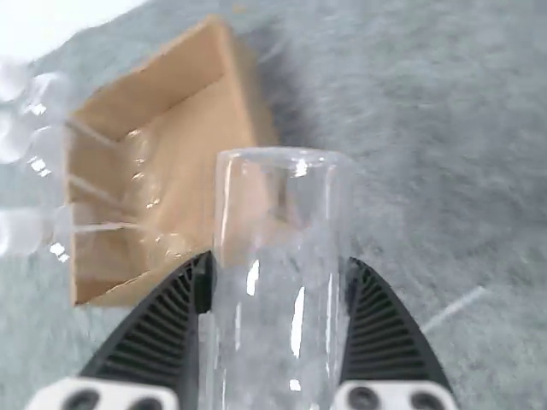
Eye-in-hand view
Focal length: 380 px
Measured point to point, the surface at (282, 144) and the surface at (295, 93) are 4.0 centimeters apart.
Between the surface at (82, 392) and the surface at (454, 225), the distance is 19.1 centimeters.
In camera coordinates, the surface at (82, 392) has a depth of 7.3 centimeters.
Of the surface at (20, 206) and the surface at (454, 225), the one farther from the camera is the surface at (20, 206).
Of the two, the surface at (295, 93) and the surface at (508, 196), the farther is the surface at (295, 93).
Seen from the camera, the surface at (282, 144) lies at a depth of 26.9 centimeters.
